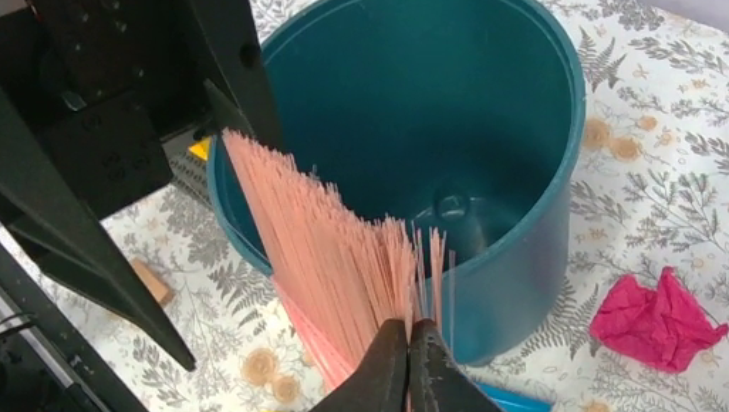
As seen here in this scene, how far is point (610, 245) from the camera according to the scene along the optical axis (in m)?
0.580

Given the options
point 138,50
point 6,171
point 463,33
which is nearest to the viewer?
point 6,171

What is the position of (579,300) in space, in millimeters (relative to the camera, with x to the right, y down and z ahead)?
(204, 90, 565)

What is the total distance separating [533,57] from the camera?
421 mm

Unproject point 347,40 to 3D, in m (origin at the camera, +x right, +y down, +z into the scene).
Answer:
(-0.012, -0.124, 0.479)

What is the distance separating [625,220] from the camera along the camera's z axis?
586 mm

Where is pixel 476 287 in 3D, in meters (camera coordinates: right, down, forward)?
(0.066, 0.048, 0.354)

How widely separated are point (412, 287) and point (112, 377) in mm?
662

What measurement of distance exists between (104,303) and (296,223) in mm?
89

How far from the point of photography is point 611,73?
67.1 centimetres

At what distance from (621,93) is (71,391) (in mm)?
699

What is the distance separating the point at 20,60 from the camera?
197 mm

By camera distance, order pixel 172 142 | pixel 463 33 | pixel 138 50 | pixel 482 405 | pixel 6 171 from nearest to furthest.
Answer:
pixel 482 405 < pixel 6 171 < pixel 138 50 < pixel 172 142 < pixel 463 33

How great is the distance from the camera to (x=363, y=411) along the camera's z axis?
0.287 feet

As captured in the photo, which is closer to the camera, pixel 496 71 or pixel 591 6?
pixel 496 71

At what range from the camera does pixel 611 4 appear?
2.343ft

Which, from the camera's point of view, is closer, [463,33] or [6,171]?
[6,171]

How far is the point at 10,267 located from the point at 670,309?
810mm

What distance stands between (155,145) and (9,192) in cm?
6.3

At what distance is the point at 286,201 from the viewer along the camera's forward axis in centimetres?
18.3

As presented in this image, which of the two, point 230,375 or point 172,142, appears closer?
point 172,142

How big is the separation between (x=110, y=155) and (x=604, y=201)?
0.500m

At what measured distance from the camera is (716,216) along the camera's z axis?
558 millimetres
